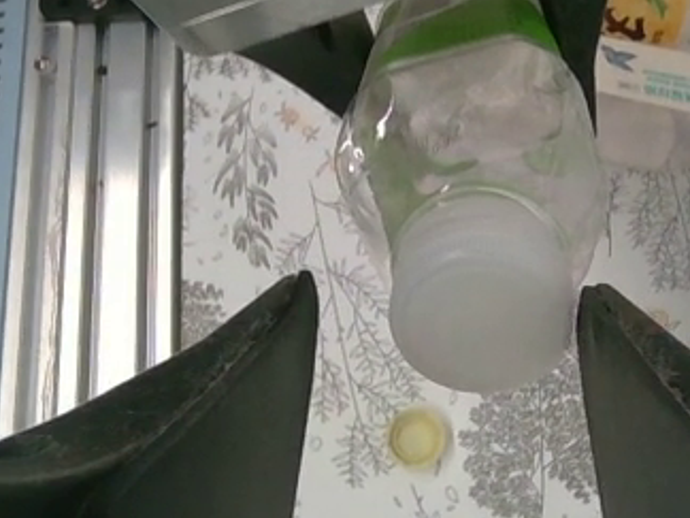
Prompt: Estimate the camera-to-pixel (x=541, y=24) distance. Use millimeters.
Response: Depth: 196 mm.

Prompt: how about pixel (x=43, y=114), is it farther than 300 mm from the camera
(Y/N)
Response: Y

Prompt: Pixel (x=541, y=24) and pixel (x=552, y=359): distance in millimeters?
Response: The distance is about 91 mm.

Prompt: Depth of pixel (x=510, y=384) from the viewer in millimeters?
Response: Estimated at 148 mm.

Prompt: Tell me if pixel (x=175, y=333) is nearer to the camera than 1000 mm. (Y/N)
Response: Y

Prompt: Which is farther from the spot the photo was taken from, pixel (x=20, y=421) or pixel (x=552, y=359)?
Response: It would be pixel (x=20, y=421).

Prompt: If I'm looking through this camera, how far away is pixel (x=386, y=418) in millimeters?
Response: It's roughly 449 mm from the lens.

